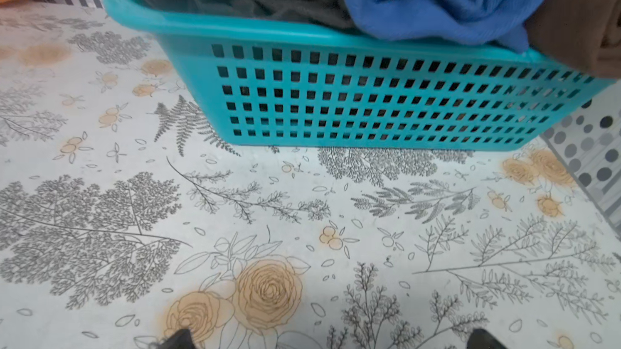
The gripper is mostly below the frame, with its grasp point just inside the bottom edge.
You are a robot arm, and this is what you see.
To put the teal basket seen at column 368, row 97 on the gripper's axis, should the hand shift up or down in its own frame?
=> It's up.
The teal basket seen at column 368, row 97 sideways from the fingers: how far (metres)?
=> Probably 0.024 m to the right.
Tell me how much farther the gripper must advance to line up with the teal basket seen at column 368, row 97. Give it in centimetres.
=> Close to 13.6 cm.
